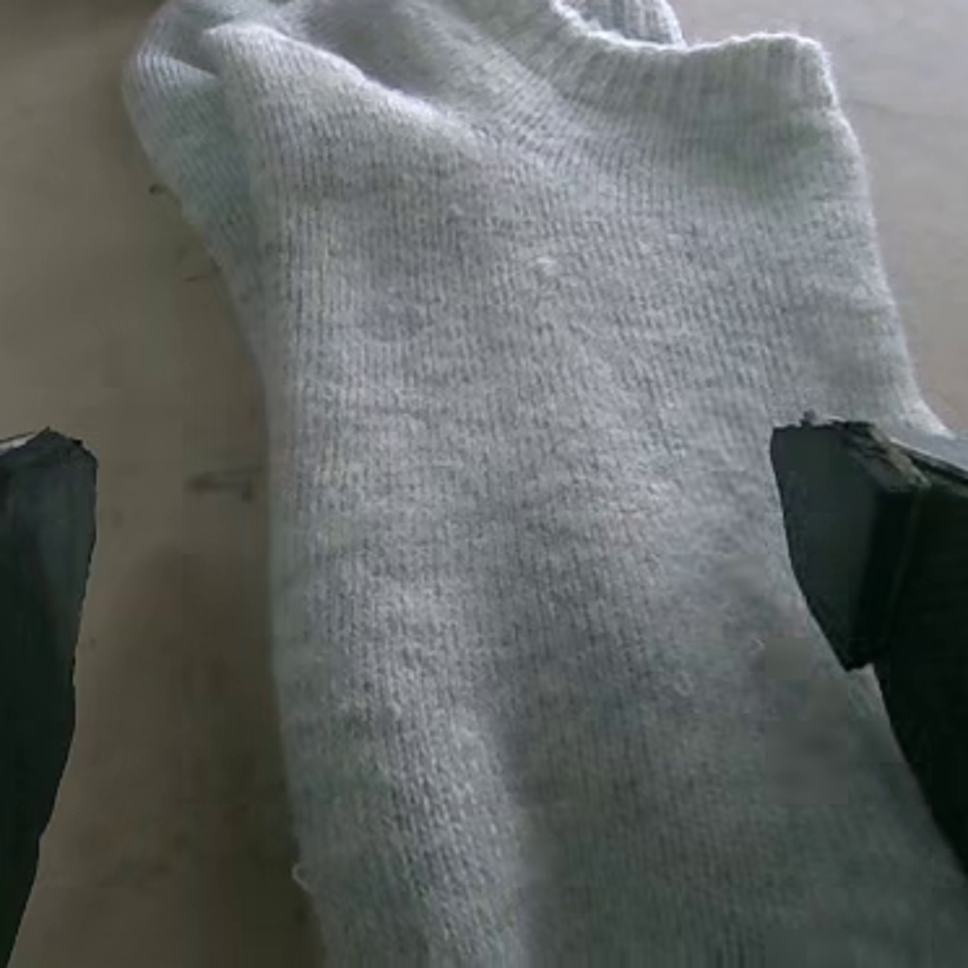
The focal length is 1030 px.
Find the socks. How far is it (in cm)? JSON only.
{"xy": [555, 402], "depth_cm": 11.8}
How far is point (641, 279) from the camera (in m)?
0.132
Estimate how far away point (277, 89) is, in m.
0.147
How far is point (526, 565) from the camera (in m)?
0.103
